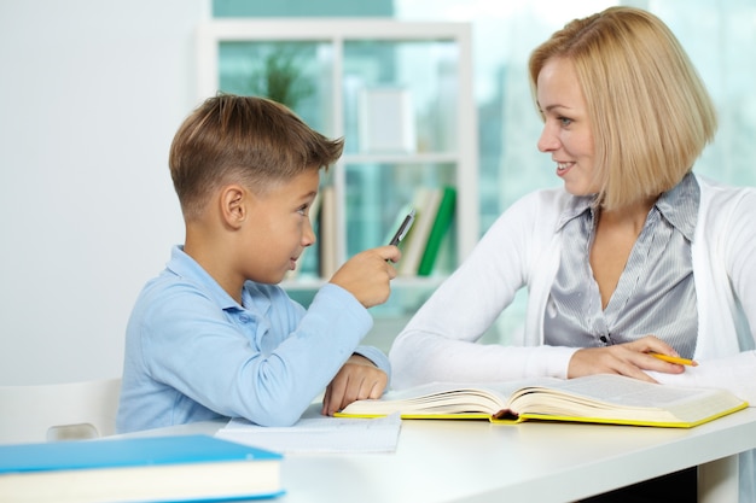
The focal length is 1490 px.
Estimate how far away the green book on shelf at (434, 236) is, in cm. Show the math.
Endpoints: (453, 187), (425, 276)
Actual size: about 20.6 cm
Size in the image = sqrt((453 - 425)^2 + (276 - 187)^2) = 93 px
Depth = focal length * actual size / size in the image = 1490 * 20.6 / 93 = 330.0 cm
